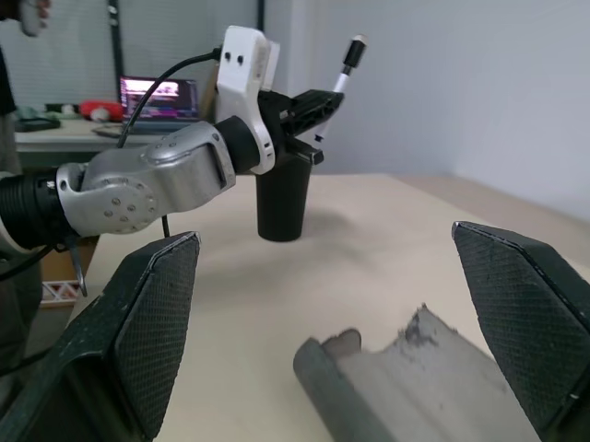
**How far does the surface at 448,410 sit from the surface at 265,195, in cm?**
Close to 30.4 cm.

**How far does the surface at 438,388 sit from the surface at 291,182, in cm?**
Close to 27.0 cm.

**How far does the surface at 121,166 sit from the surface at 369,429, in cm?**
Close to 24.2 cm.

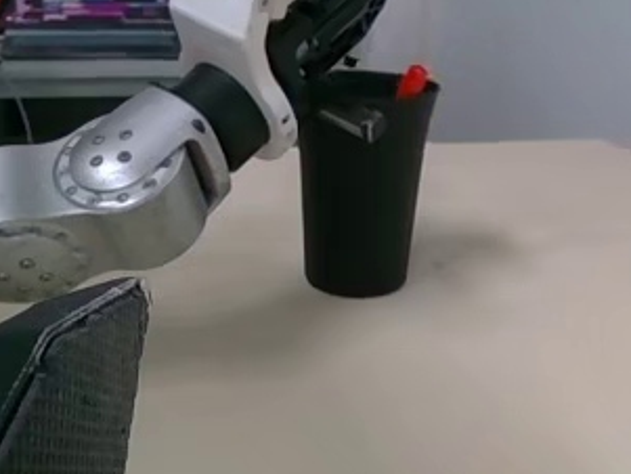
**How far does the surface at 101,244 sit from the red marker @ 414,80, in cm?**
Close to 18.0 cm.

**How far does the surface at 70,271 sit from the cup @ 367,181, in cm?**
Close to 16.5 cm.

**How far does the surface at 269,292 sit from the surface at 78,152, in cm?**
Close to 15.9 cm.

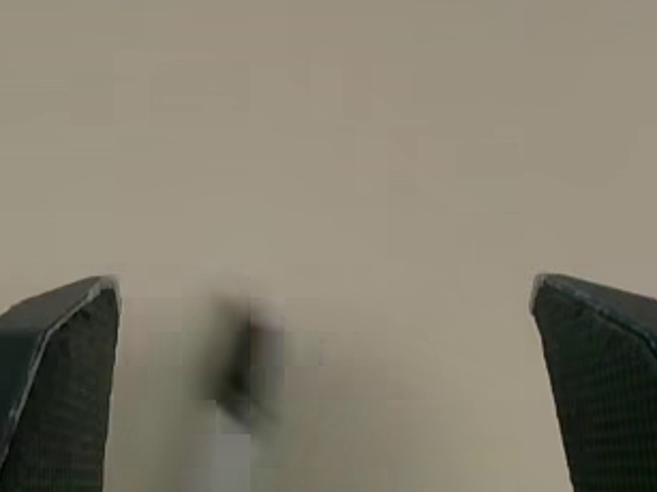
**How far does the surface at 225,317 sit from the surface at 602,366, in cm?**
Close to 15.4 cm.

**How far does the surface at 249,433 sit from the surface at 608,480, in cm?**
Close to 12.8 cm.

**How far does the surface at 247,294 sit from the surface at 206,364, in cm?**
Close to 2.8 cm.

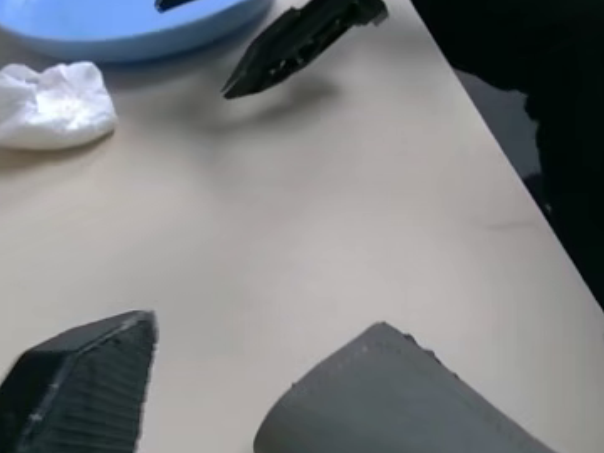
**How far does the surface at 334,398 sit from the surface at 433,230, in cm?**
Close to 11.1 cm.

**How far does the surface at 311,272 sit from the surface at 341,292, in cm?**
Close to 1.6 cm.

**How far does the surface at 328,215 sit from the surface at 301,388, in cm?**
Close to 10.9 cm.

